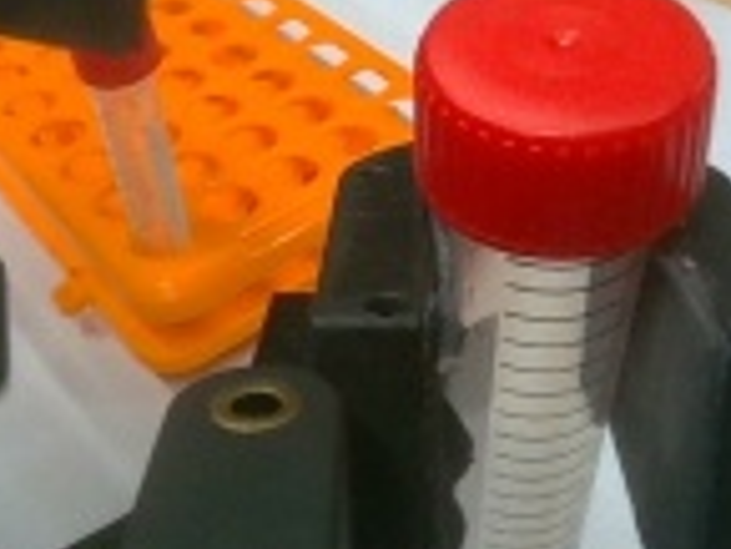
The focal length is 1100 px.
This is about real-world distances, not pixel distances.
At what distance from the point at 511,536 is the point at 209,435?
0.135 feet

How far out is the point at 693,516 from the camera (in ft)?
0.255

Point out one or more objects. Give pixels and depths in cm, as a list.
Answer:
- red-capped graduated tube (552, 334): 8.1 cm

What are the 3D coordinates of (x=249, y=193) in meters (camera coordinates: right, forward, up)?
(-0.034, 0.328, 0.024)

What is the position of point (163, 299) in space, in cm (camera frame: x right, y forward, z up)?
(-5.4, 30.1, -0.6)

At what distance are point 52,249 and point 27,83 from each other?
61mm

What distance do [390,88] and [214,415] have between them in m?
0.301

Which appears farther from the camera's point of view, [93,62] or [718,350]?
[93,62]

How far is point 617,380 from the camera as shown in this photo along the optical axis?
0.089 m

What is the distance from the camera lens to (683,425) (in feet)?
0.254

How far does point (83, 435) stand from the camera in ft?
1.075

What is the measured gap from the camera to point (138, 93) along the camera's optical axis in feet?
0.866

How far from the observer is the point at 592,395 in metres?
0.088

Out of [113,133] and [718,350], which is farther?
[113,133]

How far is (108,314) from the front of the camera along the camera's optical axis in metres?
0.337

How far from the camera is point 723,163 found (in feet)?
1.282

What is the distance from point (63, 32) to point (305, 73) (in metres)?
0.167
